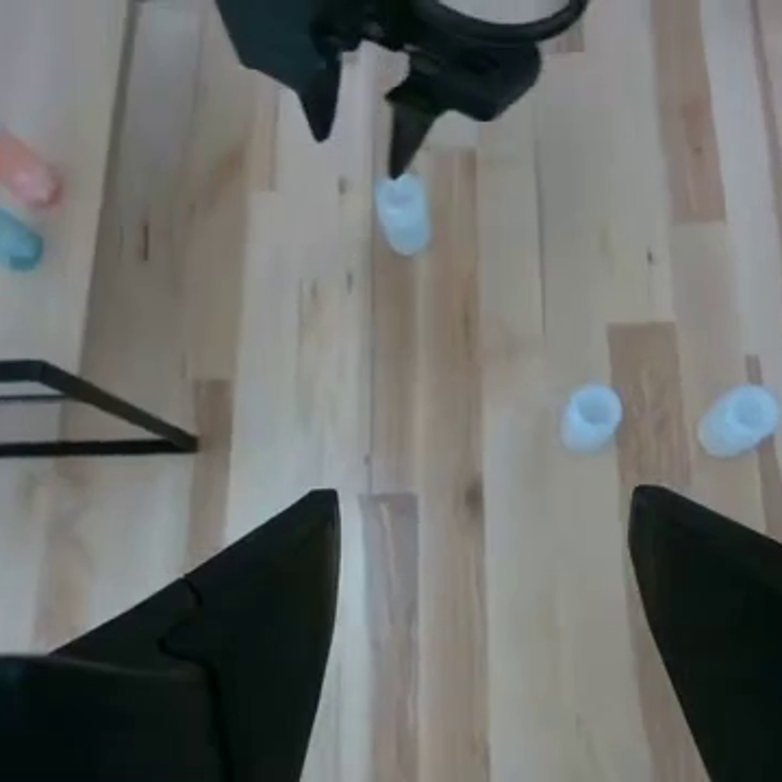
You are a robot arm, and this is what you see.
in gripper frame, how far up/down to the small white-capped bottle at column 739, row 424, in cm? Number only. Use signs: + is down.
9.7

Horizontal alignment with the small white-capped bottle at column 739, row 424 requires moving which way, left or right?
right

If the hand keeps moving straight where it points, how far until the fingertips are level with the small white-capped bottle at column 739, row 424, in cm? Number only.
28.1

